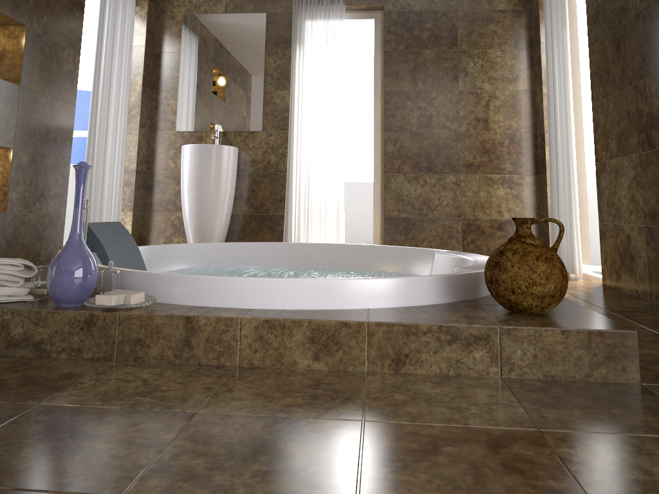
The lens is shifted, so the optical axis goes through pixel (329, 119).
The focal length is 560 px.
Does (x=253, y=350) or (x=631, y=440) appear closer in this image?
(x=631, y=440)

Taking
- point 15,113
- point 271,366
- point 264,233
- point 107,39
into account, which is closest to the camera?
point 271,366

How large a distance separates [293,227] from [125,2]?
225 centimetres

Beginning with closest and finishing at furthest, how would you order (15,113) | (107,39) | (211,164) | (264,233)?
(15,113), (107,39), (211,164), (264,233)

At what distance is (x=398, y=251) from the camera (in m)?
3.11

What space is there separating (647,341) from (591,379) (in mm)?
593

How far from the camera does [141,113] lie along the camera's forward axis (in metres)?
4.76

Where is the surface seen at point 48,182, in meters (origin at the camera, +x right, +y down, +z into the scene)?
(-1.73, 0.39, 3.43)

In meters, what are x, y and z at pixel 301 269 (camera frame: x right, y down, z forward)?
(-0.15, 0.82, 3.01)

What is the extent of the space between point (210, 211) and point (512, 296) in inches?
125

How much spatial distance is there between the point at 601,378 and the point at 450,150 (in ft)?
10.9

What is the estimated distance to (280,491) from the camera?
2.66 feet

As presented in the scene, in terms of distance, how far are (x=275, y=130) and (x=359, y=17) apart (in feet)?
4.19

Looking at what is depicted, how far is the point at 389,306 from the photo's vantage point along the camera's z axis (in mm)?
1646

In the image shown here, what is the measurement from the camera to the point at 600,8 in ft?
10.8

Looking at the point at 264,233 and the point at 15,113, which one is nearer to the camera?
the point at 15,113

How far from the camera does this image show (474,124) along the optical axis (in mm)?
4675

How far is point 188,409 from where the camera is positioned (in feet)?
3.71

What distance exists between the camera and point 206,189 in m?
4.35

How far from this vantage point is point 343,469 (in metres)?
0.88

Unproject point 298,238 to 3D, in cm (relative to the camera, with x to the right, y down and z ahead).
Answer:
(-26, 99, 459)

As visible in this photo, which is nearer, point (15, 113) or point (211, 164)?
point (15, 113)

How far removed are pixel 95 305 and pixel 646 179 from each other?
2.52m
